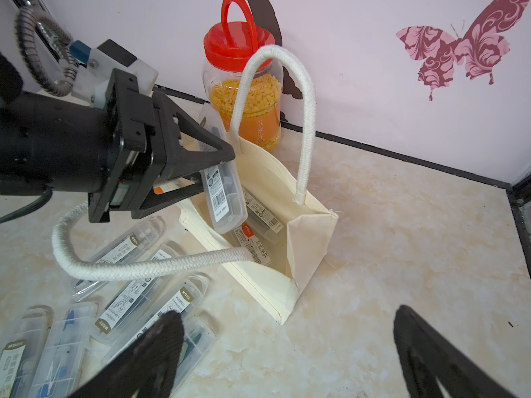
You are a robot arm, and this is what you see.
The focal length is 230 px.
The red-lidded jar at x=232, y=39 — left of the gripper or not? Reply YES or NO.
YES.
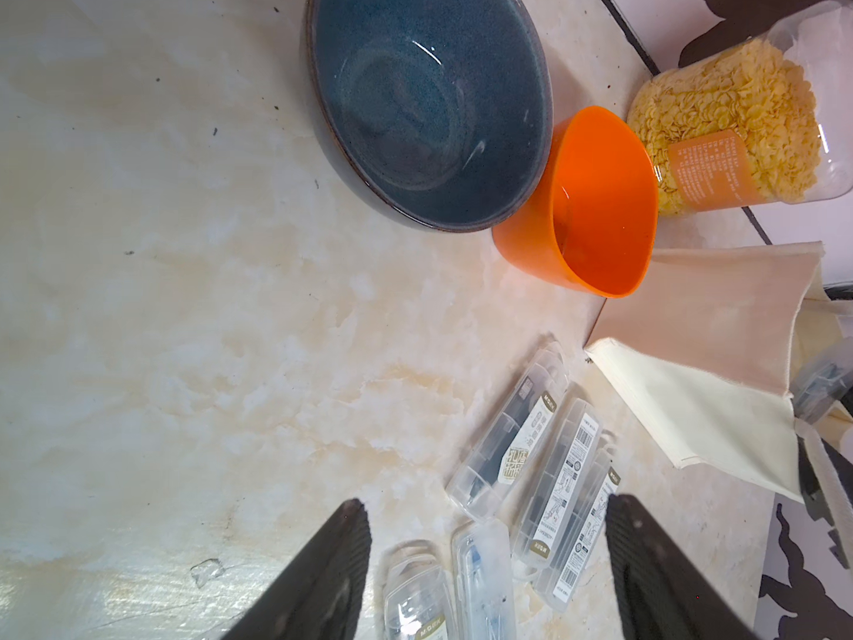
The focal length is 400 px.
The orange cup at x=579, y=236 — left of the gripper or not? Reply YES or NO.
NO.
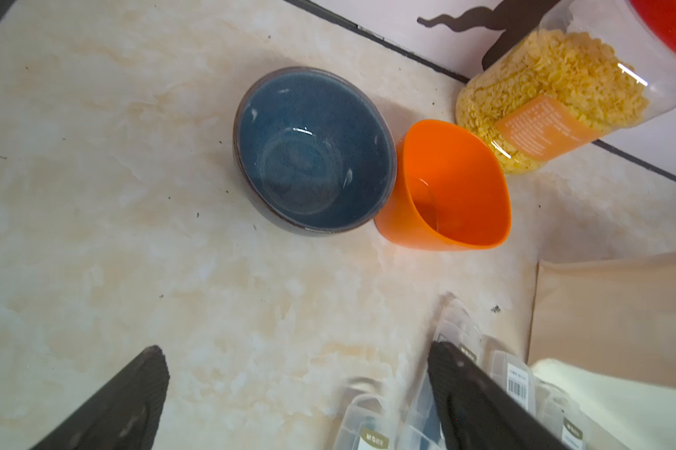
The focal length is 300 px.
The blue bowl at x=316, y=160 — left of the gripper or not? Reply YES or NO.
NO.
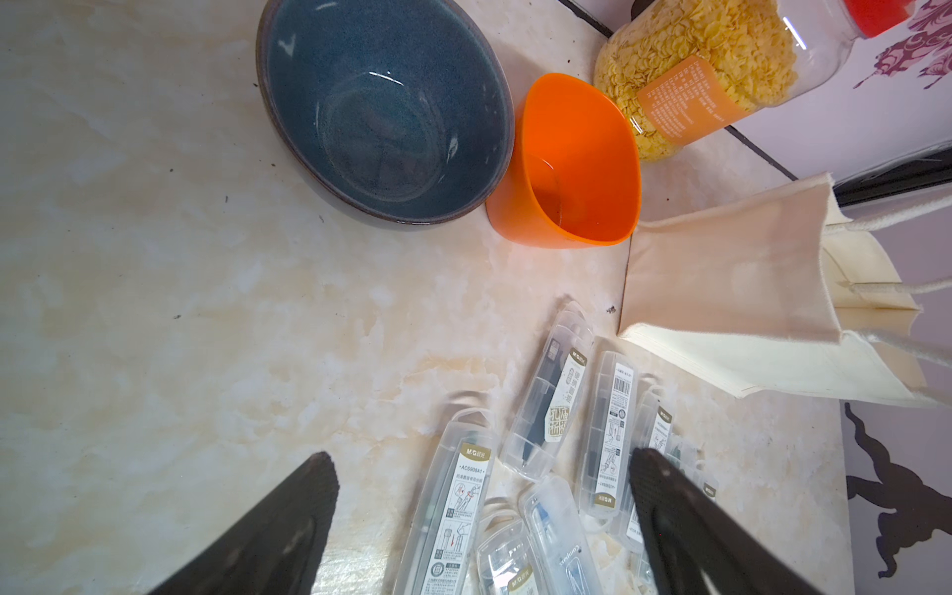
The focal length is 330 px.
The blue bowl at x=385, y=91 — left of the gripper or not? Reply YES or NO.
YES.
